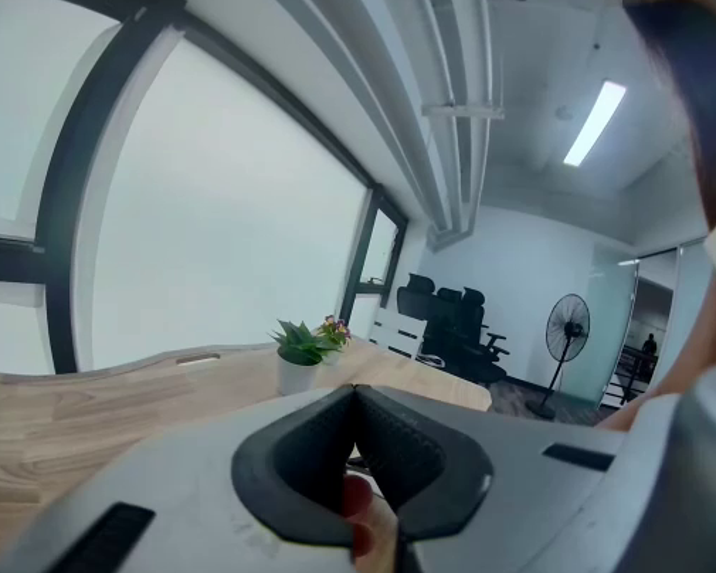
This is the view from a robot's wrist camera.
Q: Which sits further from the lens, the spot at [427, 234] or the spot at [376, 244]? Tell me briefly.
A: Farther: the spot at [427, 234]
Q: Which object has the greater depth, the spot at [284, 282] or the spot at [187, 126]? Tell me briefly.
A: The spot at [284, 282], I'd say.
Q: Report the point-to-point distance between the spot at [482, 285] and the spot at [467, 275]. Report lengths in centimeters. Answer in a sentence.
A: It comes to 27 cm.
